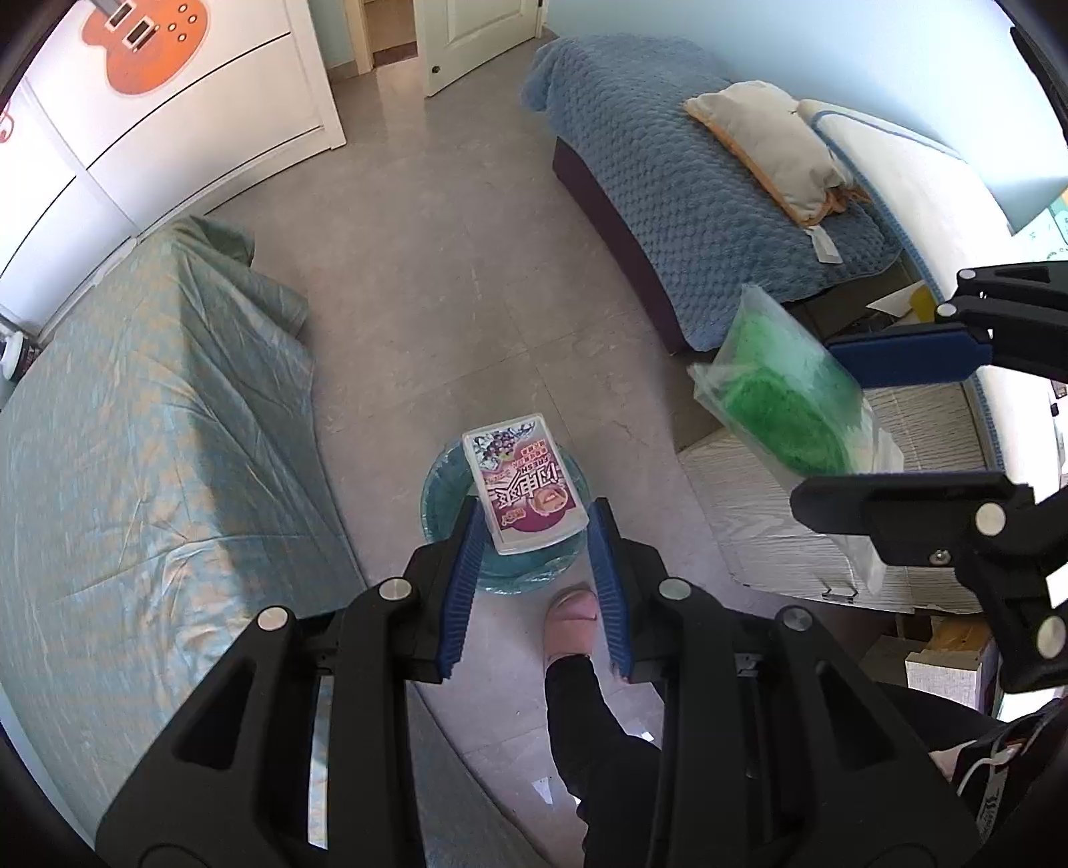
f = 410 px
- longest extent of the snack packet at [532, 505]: 42 mm.
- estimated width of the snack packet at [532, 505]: 28 mm.
